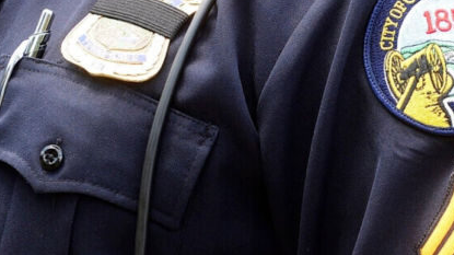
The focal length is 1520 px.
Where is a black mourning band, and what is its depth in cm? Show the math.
Location: (140, 11)
Edges: (97, 0), (185, 23)
Apparent span = √((185 − 97)² + (23 − 0)²) = 91 px
True span ≈ 4.6 cm
Depth = focal length × true span ÷ apparent span = 1520 × 4.6 ÷ 91 = 76.8 cm
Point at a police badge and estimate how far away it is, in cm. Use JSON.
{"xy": [140, 12], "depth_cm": 76.9}
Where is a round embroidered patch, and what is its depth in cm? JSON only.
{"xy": [450, 53], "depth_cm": 73.3}
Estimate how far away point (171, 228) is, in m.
0.743
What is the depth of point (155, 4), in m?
0.770
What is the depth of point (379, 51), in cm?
73.3
